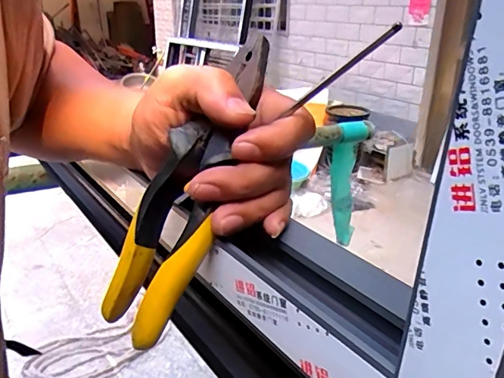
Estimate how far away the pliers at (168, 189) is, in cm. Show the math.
Edges: (264, 35), (132, 343)
Physical size parallel to the image plane ≈ 20.3 cm
Apparent size = sqrt((264 - 132)^2 + (343 - 35)^2) = 335 px
Focal length ≈ 450 px
Depth = focal length * physical size / apparent size = 450 * 20.3 / 335 = 27.3 cm
